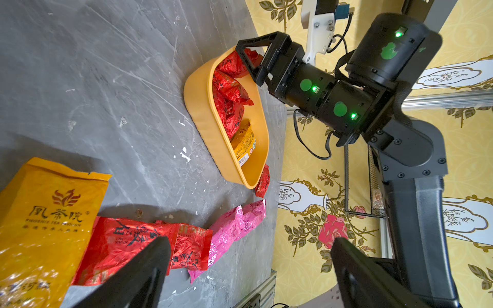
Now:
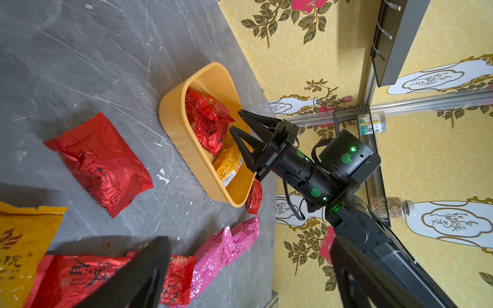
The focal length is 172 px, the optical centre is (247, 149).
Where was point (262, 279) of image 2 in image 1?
[263, 257]
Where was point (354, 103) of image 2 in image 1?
hidden
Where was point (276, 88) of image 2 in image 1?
hidden
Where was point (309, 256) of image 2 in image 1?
[308, 240]
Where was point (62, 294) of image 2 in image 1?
[109, 250]
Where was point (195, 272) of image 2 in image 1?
[211, 243]
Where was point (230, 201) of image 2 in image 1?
[243, 181]
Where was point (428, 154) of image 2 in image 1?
hidden
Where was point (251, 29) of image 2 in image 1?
[269, 12]
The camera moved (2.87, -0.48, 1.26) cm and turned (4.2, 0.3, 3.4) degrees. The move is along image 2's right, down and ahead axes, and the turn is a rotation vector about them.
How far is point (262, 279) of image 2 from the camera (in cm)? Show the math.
In image 1: (263, 257)
Lens distortion: small, but non-square pixels can throw off triangulation
Depth by eye ≈ 57.2 cm
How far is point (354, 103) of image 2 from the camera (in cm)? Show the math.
In image 1: hidden, so can't triangulate
Depth by eye ≈ 77.8 cm
